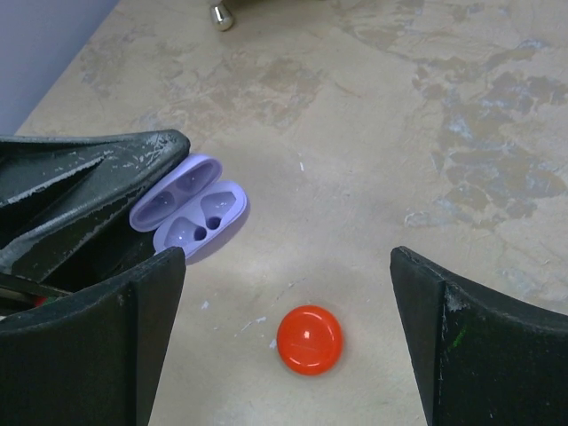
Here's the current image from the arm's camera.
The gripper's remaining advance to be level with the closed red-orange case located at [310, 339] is 7 millimeters.
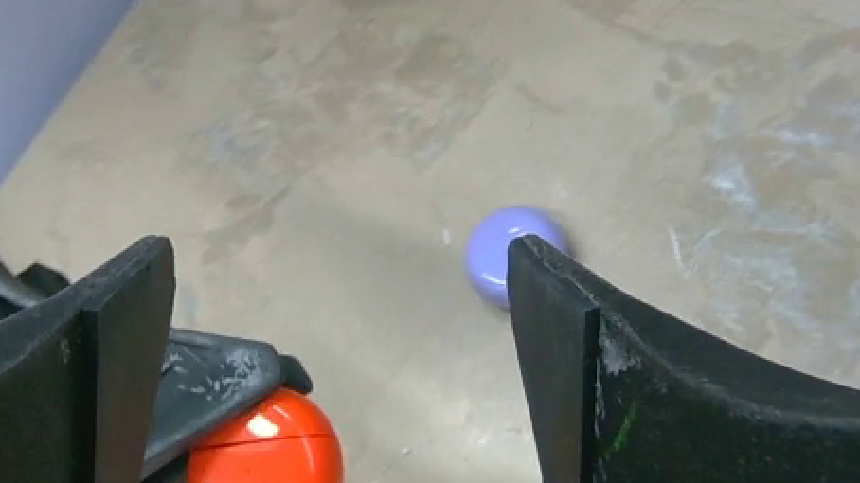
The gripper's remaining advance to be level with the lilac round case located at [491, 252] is 112 millimeters.
